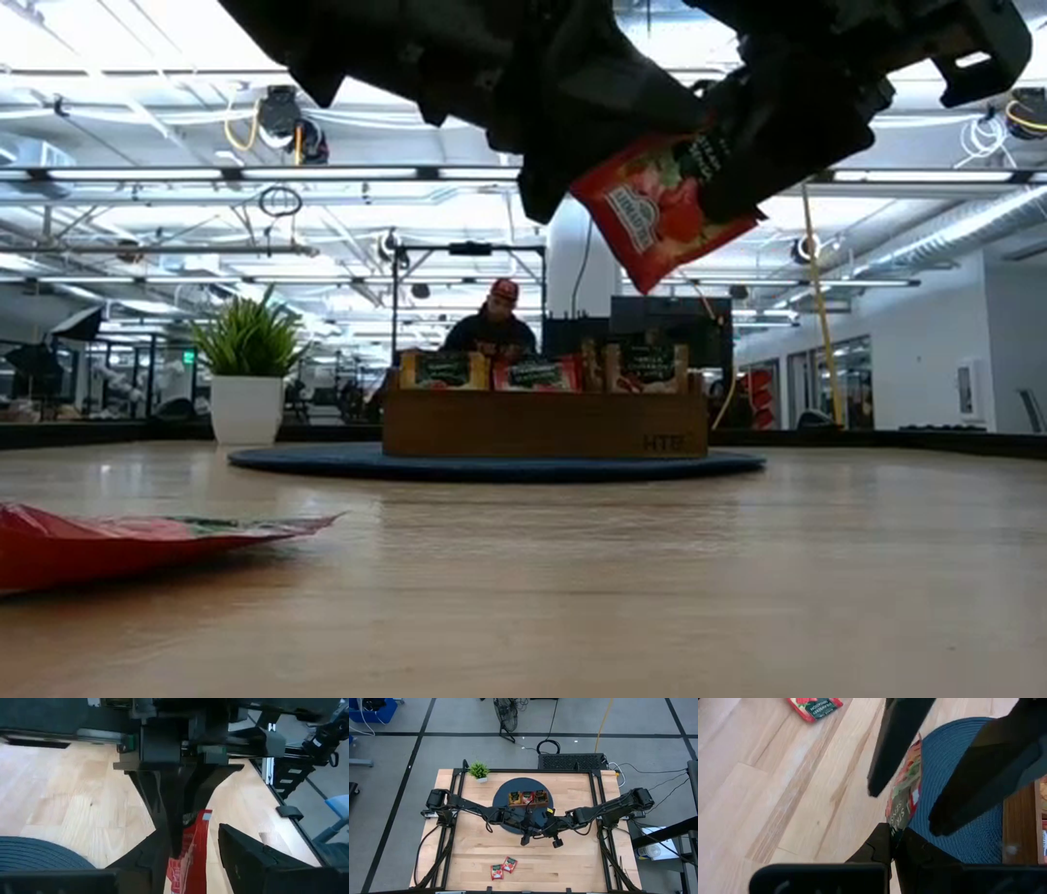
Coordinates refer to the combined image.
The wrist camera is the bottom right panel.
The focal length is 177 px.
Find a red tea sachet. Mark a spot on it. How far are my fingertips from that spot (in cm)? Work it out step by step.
Where the fingertips would meet: at (890, 827), depth ≈ 10.9 cm
Red tea sachet: at (905, 791), depth ≈ 8.0 cm
Forward = object depth - fingertip depth = 8.0 - 10.9 = -2.9 cm
Right of the fingertips ≈ 0.4 cm
Down from the fingertips ≈ -2.1 cm
Total distance = √(forward² + right² + down²) = √((-2.9)² + 0.4² + (-2.1)²) = 3.6 cm
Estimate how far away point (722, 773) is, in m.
0.218
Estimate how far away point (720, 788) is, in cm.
21.2
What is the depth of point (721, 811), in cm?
20.5
